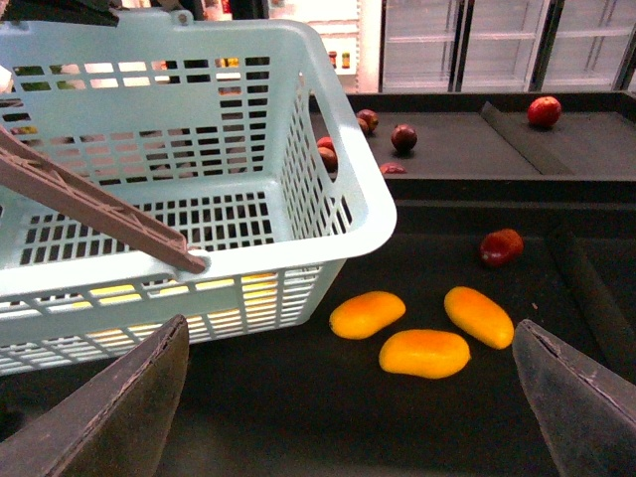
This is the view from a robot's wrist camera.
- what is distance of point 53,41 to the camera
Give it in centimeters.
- Around 34.1cm.
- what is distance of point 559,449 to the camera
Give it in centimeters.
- Around 8.4cm.
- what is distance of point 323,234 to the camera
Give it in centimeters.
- Around 35.6cm.
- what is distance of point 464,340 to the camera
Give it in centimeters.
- Around 53.5cm.
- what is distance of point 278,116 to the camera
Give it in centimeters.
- Around 44.1cm.
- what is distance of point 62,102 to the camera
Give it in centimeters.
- Around 37.9cm.
